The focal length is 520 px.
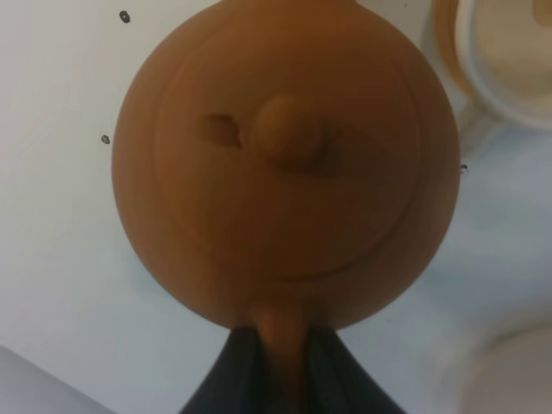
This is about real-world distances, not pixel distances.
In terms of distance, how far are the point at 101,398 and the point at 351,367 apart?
0.975ft

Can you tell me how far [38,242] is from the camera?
28.5 centimetres

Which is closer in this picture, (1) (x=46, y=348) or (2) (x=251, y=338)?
(2) (x=251, y=338)

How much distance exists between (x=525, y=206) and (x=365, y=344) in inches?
4.16

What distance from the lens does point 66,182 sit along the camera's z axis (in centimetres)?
25.8

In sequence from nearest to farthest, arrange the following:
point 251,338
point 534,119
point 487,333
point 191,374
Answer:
point 251,338
point 534,119
point 487,333
point 191,374

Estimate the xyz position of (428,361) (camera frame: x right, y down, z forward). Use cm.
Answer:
(7.2, 7.4, 25.0)

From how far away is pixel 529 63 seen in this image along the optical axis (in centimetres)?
15.7

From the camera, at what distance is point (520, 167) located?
7.26 inches

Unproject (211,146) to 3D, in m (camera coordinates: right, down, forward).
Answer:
(-0.012, -0.011, 0.100)

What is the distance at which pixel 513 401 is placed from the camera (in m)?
0.235

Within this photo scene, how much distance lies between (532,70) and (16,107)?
0.215 metres

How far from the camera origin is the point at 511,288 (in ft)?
0.698

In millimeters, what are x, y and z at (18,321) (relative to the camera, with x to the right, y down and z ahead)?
(-156, 71, 323)

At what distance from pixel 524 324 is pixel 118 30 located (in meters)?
0.202

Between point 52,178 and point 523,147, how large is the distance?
20.9 centimetres

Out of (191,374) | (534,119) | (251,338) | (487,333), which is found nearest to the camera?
(251,338)

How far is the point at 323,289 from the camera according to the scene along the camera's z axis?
0.102 metres

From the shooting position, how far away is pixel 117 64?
21.6cm

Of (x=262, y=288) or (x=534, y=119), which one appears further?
(x=534, y=119)

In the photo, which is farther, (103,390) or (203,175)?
(103,390)

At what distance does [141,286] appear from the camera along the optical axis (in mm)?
277

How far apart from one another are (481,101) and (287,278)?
0.075 metres
